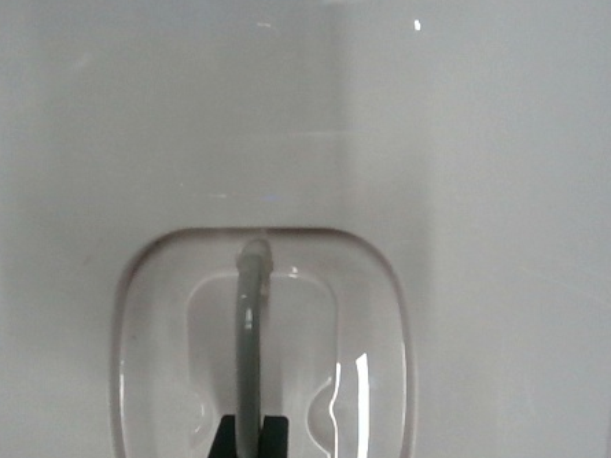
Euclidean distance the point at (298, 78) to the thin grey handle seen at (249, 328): 7.3 cm
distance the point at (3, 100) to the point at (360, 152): 10.7 cm
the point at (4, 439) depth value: 17.1 cm
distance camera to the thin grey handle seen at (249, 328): 15.1 cm
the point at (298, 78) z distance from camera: 15.5 cm
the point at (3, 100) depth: 15.6 cm
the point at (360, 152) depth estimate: 15.8 cm
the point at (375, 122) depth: 15.7 cm
